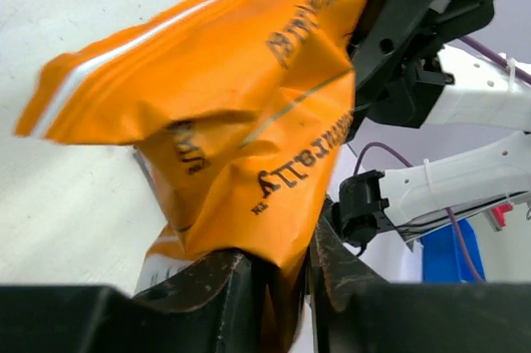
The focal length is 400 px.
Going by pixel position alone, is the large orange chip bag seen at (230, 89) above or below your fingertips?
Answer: The large orange chip bag seen at (230, 89) appears above the fingertips in the shot.
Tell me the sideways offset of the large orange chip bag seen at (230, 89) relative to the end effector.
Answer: Approximately 1.4 cm to the left.
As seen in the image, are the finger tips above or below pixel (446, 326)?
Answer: In the image, the finger tips are above pixel (446, 326).
